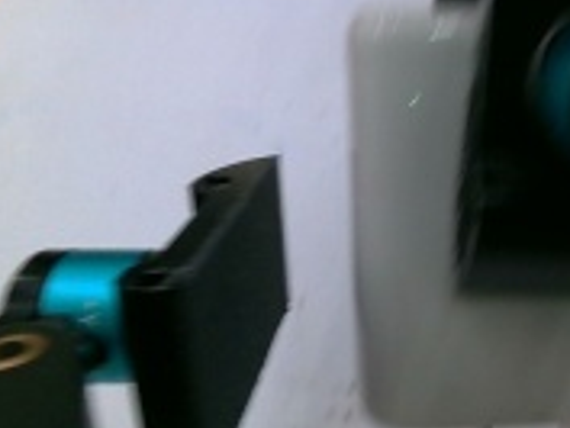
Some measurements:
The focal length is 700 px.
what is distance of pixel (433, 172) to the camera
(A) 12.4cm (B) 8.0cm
B
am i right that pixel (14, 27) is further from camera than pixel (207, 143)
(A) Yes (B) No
A
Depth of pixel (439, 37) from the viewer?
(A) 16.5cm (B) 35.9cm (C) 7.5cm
C
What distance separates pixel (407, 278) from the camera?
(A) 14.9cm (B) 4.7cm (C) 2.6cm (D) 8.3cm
D
